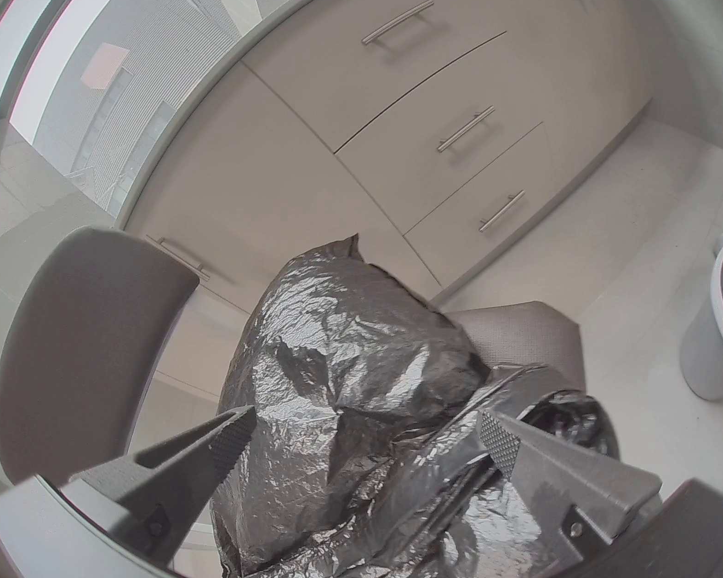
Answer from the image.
<question>Please verify whether the lens is less than 8 inches from the spot at (346, 212). True or false?</question>
<answer>false</answer>
<question>How far from the camera would you say the spot at (507, 302) is?</question>
<answer>24 inches</answer>
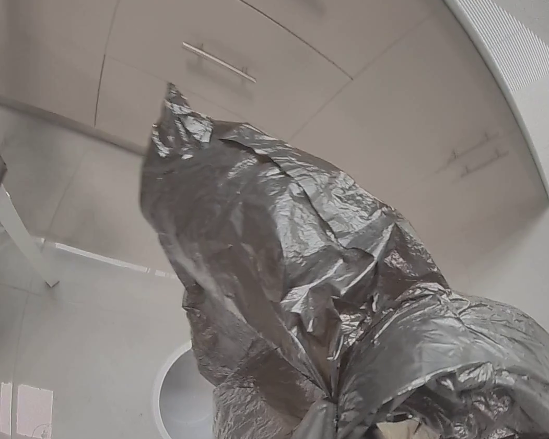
<question>Please verify whether the lens is less than 80 inches from the spot at (430, 242). True or false?</question>
<answer>true</answer>
<question>How far from the camera would you say the spot at (108, 335) is?</question>
<answer>22 inches</answer>
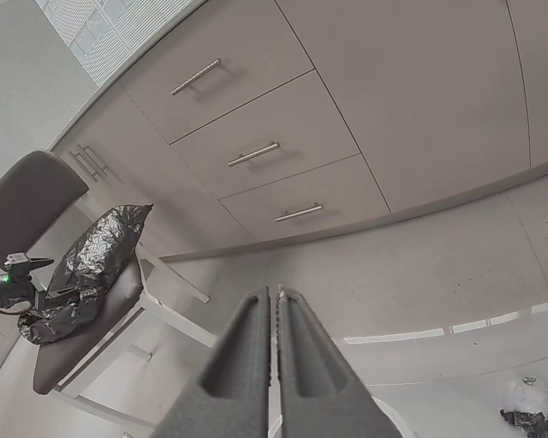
<question>Please verify whether the lens is less than 15 inches from the spot at (105, 116). True or false?</question>
<answer>false</answer>
<question>How far from the camera would you say the spot at (138, 8) is?</question>
<answer>32 inches</answer>
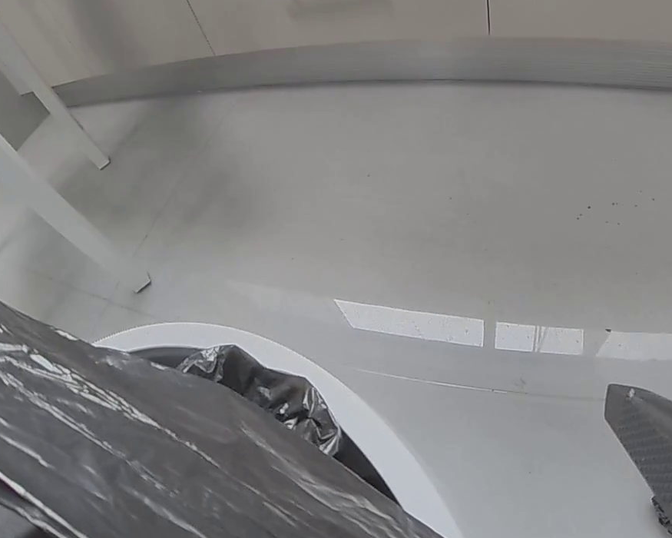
<question>Please verify whether the lens is less than 48 inches from the spot at (263, 4). True or false?</question>
<answer>true</answer>
<question>How far from the camera would you say the spot at (203, 303) is?</question>
<answer>19 inches</answer>
